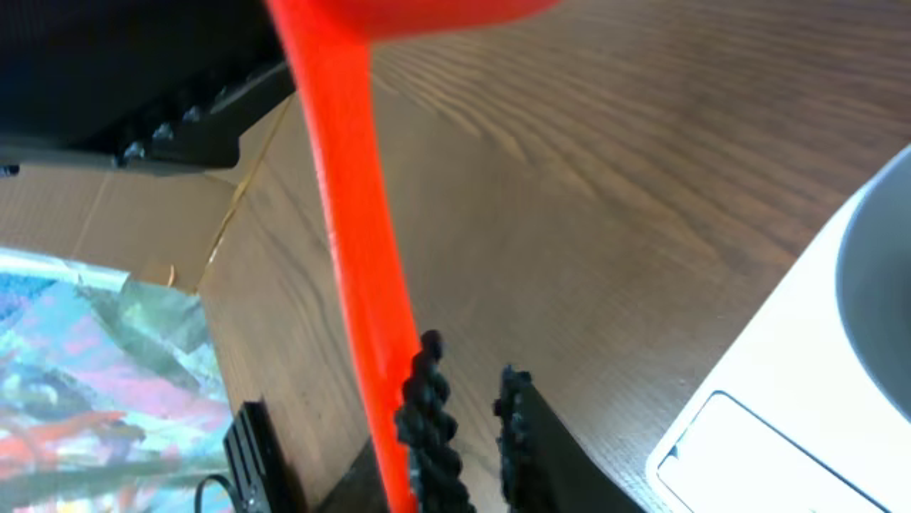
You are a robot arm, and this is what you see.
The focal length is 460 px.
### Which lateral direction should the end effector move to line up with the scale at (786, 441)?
Right.

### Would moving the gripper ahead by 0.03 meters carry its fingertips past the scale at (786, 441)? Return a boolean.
False

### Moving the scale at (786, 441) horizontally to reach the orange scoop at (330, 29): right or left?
Left.

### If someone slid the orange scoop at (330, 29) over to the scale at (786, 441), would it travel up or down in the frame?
Down.

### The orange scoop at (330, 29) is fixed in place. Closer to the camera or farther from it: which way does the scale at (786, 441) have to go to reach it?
Closer.

